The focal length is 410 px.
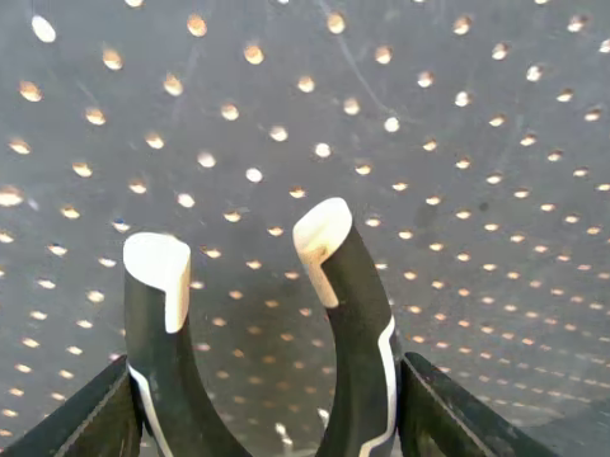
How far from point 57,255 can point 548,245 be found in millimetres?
218

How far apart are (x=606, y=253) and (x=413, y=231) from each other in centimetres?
11.5

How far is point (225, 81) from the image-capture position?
0.12m

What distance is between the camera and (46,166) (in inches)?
4.85

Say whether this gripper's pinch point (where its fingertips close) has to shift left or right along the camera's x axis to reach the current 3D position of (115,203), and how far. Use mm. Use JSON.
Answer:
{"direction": "left", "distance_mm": 56}

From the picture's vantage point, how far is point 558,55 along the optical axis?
149 mm

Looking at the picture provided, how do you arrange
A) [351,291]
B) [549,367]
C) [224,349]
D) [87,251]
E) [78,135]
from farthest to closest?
[549,367], [224,349], [87,251], [78,135], [351,291]

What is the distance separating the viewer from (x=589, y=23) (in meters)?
0.14

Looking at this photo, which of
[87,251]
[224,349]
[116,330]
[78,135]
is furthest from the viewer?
[224,349]

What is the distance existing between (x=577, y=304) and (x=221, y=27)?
24.2 centimetres

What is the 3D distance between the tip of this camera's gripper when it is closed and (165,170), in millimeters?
77

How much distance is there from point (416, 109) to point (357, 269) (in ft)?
0.28

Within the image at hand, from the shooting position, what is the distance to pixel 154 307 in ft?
0.25

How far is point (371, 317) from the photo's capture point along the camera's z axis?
84 mm

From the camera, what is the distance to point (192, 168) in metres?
0.14

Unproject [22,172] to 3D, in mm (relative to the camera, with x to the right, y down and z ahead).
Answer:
(-90, -18, 122)

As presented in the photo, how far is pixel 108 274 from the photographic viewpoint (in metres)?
0.15

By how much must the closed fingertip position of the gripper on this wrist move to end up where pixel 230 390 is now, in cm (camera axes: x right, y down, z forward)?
(-3.0, 5.2, 12.4)

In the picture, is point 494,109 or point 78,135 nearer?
point 78,135

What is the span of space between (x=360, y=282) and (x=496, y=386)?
0.833ft

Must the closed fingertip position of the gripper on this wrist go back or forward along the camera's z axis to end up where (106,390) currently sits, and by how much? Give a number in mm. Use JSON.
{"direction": "back", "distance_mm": 23}

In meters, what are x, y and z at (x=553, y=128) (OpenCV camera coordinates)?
(0.094, -0.038, 0.168)

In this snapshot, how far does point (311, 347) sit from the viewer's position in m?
0.21

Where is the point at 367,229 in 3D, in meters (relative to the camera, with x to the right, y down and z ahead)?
(0.025, 0.000, 0.174)

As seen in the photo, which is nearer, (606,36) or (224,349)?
(606,36)

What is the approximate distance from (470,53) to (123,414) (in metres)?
0.14

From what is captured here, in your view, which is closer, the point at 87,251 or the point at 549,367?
the point at 87,251
